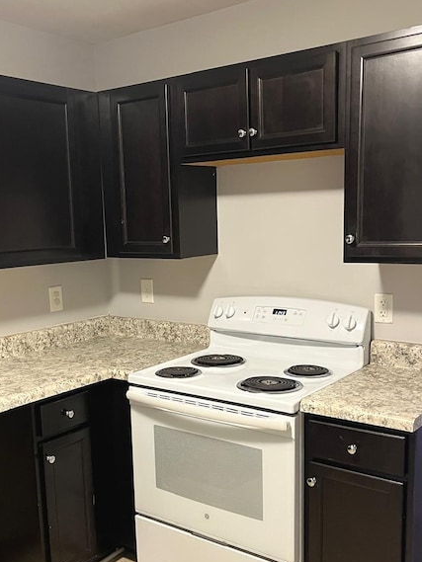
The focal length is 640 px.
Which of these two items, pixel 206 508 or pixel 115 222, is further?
pixel 115 222

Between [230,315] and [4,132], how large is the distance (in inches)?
48.1

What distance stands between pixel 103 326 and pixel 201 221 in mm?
874

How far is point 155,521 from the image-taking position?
249 cm

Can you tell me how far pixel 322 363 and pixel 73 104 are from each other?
5.03 feet

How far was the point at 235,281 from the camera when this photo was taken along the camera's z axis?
2.96 meters

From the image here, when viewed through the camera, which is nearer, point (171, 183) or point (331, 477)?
point (331, 477)

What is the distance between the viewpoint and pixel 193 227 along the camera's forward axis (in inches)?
112

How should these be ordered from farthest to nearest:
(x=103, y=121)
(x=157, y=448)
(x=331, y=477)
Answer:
(x=103, y=121) > (x=157, y=448) > (x=331, y=477)

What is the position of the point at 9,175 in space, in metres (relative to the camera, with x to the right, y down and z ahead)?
(-0.80, -0.42, 2.51)

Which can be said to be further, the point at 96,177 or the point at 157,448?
the point at 96,177

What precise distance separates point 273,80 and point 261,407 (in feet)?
3.95

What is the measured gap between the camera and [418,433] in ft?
6.36

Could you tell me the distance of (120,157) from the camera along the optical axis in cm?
289

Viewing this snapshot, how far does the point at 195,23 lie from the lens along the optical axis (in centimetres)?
296

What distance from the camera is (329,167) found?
263 cm

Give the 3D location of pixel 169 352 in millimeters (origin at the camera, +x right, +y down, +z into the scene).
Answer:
(-194, 332, 2944)

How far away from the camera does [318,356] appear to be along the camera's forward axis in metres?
2.61

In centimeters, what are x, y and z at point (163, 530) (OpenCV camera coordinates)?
(-19, 99, 246)

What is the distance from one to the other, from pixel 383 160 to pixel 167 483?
55.9 inches

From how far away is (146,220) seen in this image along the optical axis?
9.35 feet

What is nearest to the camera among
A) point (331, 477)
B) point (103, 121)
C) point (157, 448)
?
point (331, 477)

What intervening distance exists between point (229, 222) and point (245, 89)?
0.65m
